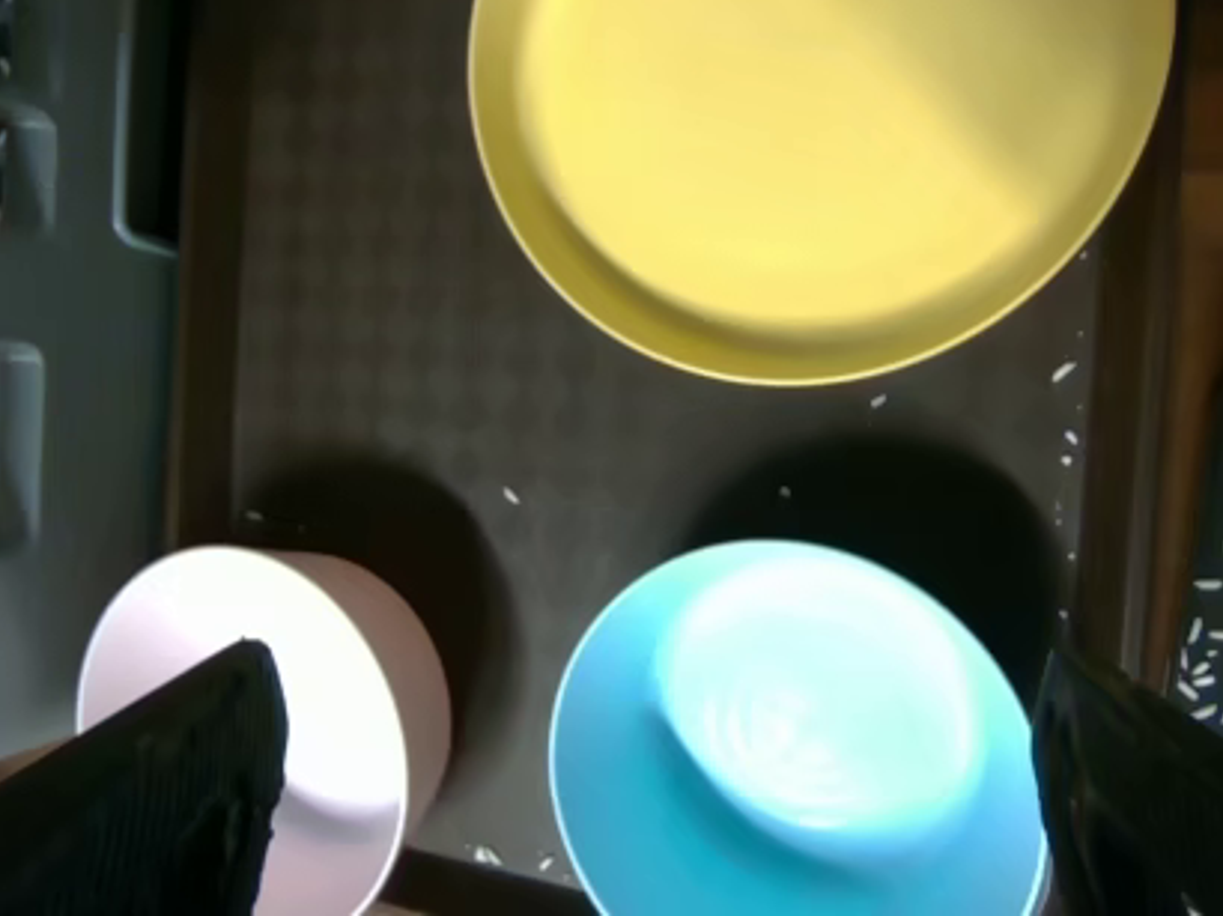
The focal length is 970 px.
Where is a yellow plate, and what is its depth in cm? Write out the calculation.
Pixel: (824, 37)
Opposite edges: (472, 113), (1155, 113)
Apparent span = 1155 - 472 = 683 px
Actual span ≈ 18.2 cm
Depth = focal length * actual span / apparent span = 970 * 18.2 / 683 = 25.8 cm
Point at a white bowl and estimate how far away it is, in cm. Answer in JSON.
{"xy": [222, 598], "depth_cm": 30.3}
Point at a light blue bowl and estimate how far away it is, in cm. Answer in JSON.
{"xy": [791, 765], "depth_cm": 27.4}
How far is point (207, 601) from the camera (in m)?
0.303
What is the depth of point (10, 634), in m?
0.290
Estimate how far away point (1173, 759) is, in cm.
7.1
